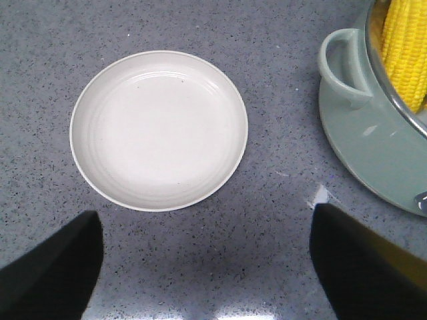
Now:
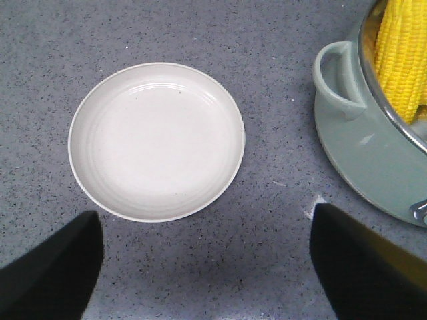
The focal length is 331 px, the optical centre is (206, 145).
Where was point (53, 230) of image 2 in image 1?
[55, 219]
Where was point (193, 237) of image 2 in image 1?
[196, 227]
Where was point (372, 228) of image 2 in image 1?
[375, 219]
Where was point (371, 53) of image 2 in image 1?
[378, 40]
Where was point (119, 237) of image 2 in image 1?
[121, 226]
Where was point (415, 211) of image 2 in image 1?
[420, 201]
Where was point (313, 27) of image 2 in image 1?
[318, 15]
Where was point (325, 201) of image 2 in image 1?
[328, 192]
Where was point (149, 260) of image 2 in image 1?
[152, 249]
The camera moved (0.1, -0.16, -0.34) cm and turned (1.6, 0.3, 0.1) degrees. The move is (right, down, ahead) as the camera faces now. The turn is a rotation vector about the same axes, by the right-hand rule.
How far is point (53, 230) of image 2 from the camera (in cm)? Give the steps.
In image 1: (55, 219)
Lens distortion: small
Without the rotation = (55, 219) rotated by (-1.6, -0.3, -0.1) degrees = (52, 229)
Shift in x = 52 - 53 = -1 px, too small to triangulate
Estimated depth: about 35.1 cm
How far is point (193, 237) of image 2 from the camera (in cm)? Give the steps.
In image 1: (196, 227)
Lens distortion: small
Without the rotation = (196, 227) rotated by (-1.6, -0.3, -0.1) degrees = (194, 237)
Shift in x = 194 - 193 = 1 px, too small to triangulate
Estimated depth: about 35.2 cm
